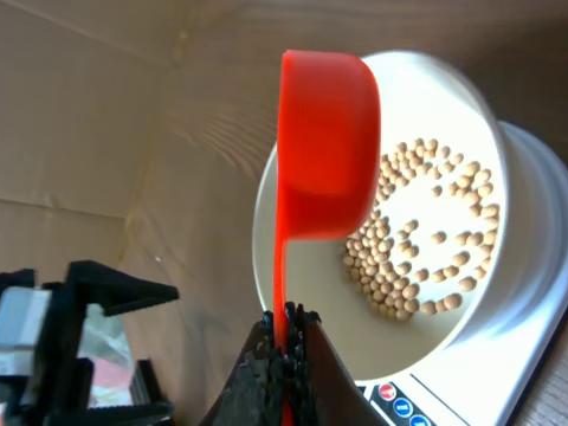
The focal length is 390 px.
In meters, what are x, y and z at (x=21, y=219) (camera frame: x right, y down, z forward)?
(-0.570, 0.014, 0.817)

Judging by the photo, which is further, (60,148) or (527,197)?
(60,148)

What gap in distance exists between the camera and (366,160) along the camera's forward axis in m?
0.10

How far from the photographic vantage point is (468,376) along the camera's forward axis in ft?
0.69

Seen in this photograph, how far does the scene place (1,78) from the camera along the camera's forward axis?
2.337 ft

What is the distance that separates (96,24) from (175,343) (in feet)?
2.09

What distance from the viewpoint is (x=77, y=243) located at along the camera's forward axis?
0.89 m

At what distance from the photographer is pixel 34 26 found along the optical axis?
0.71m

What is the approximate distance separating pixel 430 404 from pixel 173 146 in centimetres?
66.5

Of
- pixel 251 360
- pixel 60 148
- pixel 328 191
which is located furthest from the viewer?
pixel 60 148

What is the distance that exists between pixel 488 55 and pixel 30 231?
91.8 cm

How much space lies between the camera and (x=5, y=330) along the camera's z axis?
21.6 cm

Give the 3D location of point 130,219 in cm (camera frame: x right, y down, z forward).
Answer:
(-37.1, 1.6, 92.1)

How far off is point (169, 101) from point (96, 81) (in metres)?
0.15

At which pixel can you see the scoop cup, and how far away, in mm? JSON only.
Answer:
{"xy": [328, 149], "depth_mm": 98}

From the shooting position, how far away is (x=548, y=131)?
220 millimetres

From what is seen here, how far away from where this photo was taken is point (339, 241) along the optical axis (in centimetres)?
27.6

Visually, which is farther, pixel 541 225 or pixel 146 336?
pixel 146 336
